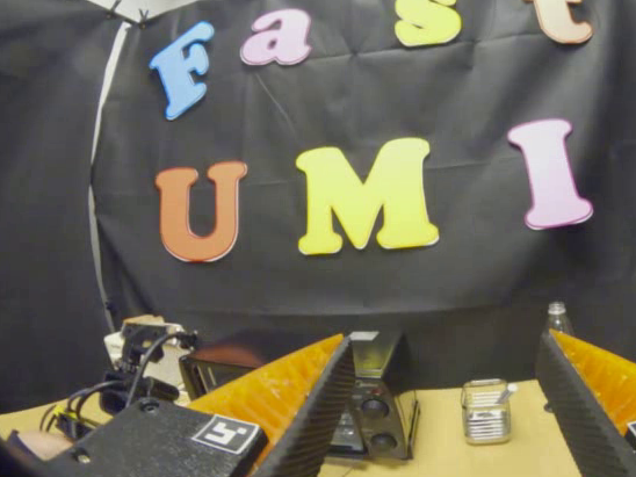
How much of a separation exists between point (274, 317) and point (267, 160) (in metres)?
0.479

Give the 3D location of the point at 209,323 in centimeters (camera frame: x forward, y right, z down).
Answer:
(103.6, -32.9, 27.7)

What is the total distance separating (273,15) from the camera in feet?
3.418

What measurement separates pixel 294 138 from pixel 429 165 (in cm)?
38.7

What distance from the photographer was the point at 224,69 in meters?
1.080

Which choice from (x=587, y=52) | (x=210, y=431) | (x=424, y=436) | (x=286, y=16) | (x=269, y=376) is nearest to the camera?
(x=210, y=431)

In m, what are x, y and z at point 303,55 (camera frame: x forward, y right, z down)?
(1.005, -0.080, -0.611)

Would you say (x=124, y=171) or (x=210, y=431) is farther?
(x=124, y=171)

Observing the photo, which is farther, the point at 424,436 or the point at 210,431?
the point at 424,436

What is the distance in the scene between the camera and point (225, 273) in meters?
1.035

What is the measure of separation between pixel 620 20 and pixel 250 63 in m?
1.186

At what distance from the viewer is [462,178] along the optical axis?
85.2 cm

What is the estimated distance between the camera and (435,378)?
0.850 metres

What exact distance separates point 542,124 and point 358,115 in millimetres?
497

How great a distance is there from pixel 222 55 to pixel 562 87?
3.502ft

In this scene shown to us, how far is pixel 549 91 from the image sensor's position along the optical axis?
2.512ft

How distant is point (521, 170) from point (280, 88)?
736 mm

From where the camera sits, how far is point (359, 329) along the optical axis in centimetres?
91.9

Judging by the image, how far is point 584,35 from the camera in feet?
2.319

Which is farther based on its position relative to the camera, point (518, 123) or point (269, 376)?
point (518, 123)

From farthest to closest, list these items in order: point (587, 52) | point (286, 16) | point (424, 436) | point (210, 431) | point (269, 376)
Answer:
point (286, 16), point (587, 52), point (424, 436), point (269, 376), point (210, 431)

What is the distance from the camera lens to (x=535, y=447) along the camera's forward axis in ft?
1.434

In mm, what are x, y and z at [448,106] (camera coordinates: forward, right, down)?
(874, 329, -395)
